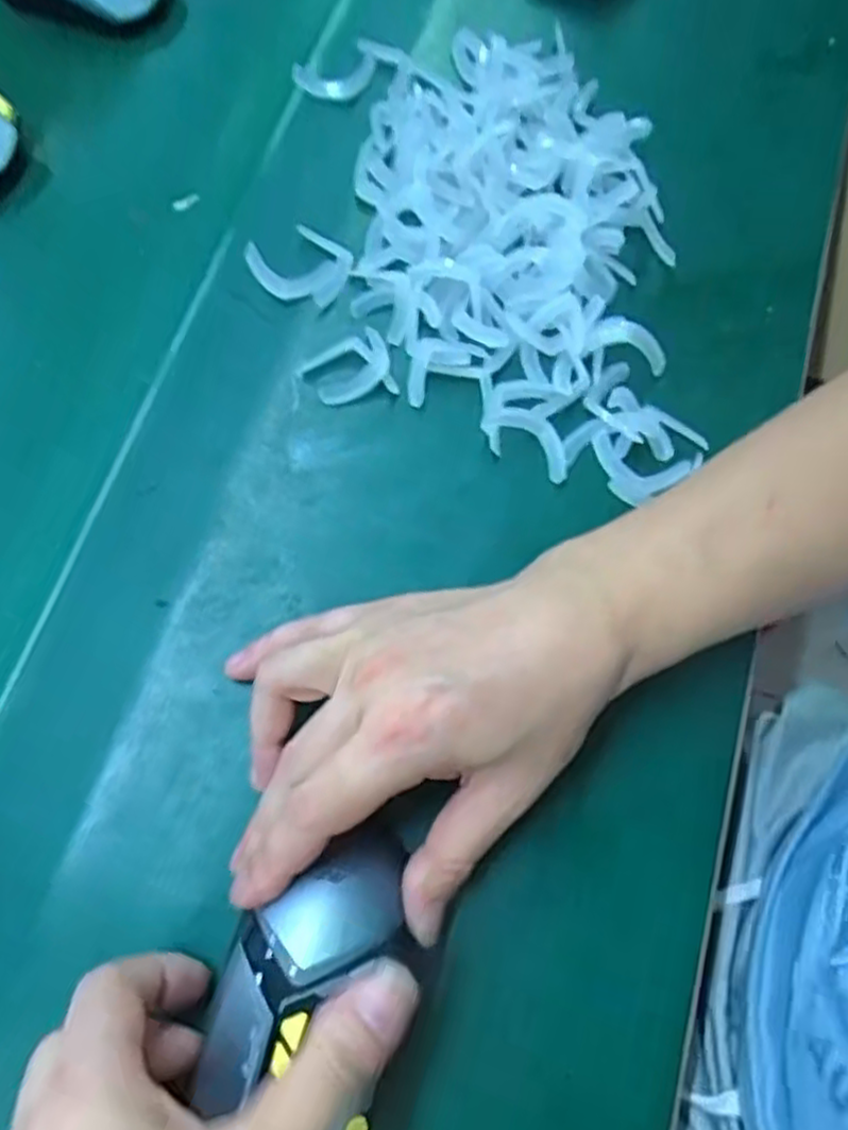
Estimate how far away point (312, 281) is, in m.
0.383
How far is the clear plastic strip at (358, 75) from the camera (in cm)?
43.8
